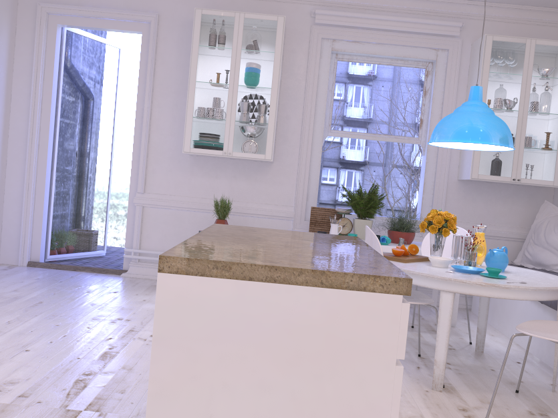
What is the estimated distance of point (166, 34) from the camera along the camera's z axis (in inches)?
225

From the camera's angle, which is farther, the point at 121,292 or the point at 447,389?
the point at 121,292

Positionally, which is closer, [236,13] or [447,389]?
[447,389]

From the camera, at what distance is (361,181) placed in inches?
358

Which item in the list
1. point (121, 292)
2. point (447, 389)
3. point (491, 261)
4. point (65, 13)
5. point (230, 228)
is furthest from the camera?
point (65, 13)

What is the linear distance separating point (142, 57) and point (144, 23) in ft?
1.08

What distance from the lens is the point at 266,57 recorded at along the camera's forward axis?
210 inches

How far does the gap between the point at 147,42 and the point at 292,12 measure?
1.44m

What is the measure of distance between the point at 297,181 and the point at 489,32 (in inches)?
91.9

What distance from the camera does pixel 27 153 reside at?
18.9 feet

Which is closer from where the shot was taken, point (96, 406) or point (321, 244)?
point (321, 244)

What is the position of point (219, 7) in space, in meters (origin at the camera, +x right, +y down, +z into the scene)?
(-0.57, -1.95, 5.70)

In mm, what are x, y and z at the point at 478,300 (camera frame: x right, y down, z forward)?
(1829, 844, 5436)

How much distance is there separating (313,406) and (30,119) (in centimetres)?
508

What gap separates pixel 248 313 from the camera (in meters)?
1.53

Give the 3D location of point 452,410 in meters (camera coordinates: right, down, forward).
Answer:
(0.86, 1.01, 2.96)

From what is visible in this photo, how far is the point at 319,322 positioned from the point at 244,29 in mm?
4268

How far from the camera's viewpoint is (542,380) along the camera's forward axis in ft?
11.8

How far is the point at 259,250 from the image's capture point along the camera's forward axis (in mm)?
1832

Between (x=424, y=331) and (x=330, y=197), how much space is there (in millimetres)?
4652

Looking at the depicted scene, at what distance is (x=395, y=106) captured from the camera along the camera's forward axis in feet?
19.3

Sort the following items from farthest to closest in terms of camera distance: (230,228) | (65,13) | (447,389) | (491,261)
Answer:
(65,13) → (491,261) → (447,389) → (230,228)

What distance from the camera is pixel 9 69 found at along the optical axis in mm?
5695
